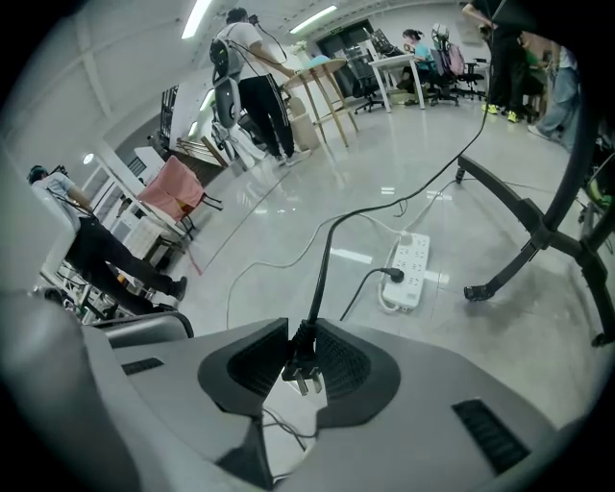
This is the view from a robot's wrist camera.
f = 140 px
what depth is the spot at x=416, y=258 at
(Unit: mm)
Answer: 340 mm.
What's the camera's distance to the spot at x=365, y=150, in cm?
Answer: 93.6 cm.
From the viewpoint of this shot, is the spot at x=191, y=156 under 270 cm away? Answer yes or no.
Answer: No.
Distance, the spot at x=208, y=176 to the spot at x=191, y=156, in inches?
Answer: 58.2 in.
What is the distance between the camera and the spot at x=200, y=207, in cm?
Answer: 266.0 cm.
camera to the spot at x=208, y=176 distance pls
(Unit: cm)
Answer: 412.4 cm.
